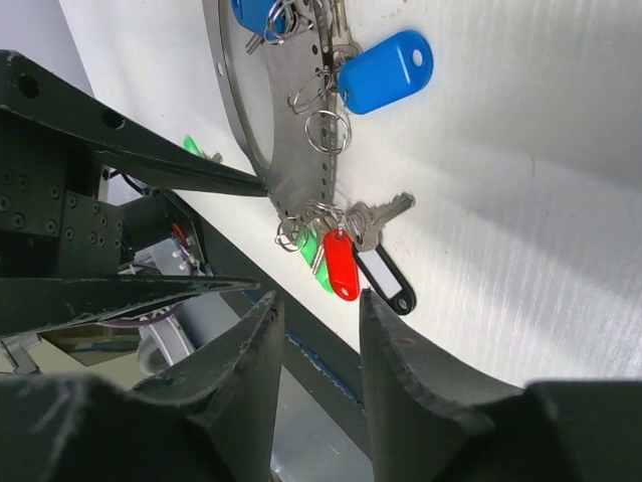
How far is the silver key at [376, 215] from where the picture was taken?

Around 21.4 cm.

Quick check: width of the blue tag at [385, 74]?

Around 2.2 cm.

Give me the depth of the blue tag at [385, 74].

Around 16.5 cm.

